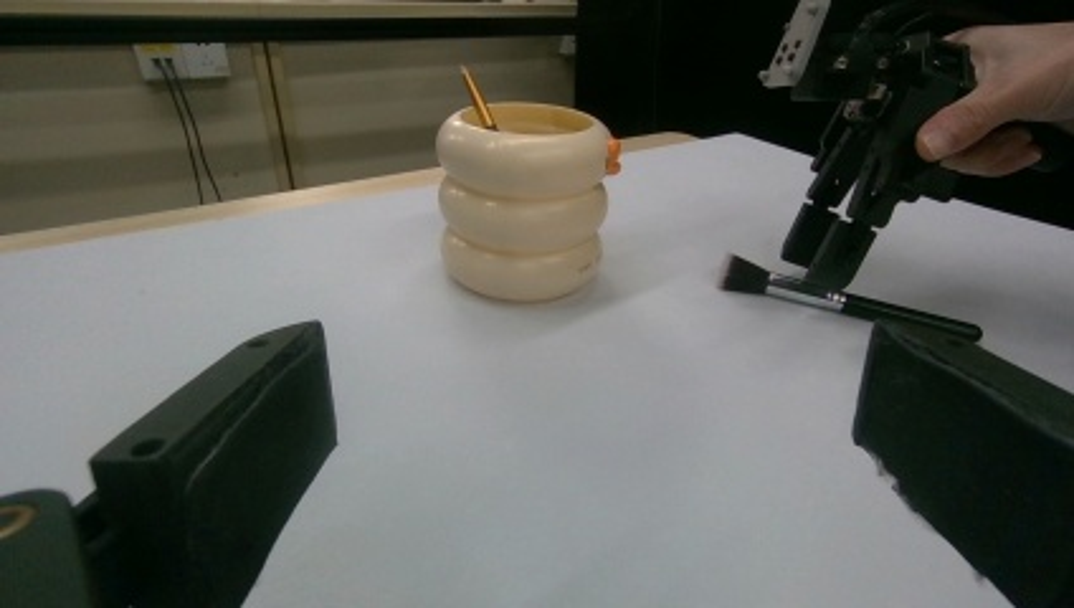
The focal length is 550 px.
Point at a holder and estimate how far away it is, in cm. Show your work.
Location: (523, 201)
Endpoints: (439, 202), (606, 202)
Span in the image = 606 − 439 = 167 px
Physical span ≈ 9.7 cm
Depth = focal length × physical span ÷ span in the image = 550 × 9.7 ÷ 167 = 31.9 cm
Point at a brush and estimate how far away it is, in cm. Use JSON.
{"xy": [842, 302], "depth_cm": 33.5}
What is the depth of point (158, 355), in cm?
27.3
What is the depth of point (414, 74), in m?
1.557
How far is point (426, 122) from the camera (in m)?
1.649
